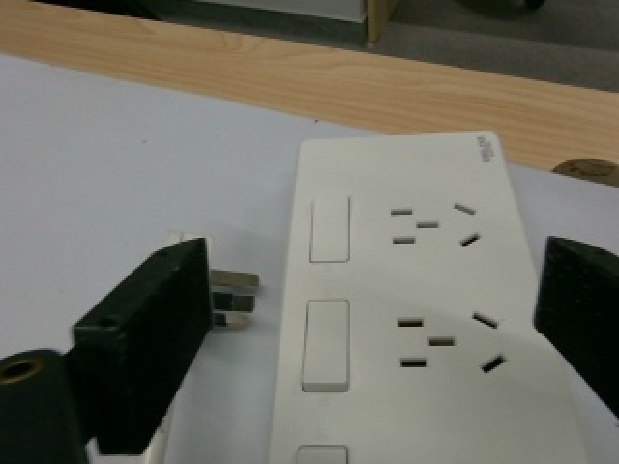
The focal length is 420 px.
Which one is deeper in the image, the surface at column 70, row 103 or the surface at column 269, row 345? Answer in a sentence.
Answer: Of the two, the surface at column 269, row 345 and the surface at column 70, row 103, the farther is the surface at column 70, row 103.
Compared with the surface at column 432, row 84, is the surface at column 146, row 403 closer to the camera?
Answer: yes
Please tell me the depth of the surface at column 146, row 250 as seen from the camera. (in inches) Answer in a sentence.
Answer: The distance from the camera to the surface at column 146, row 250 comes out to 7.7 inches.
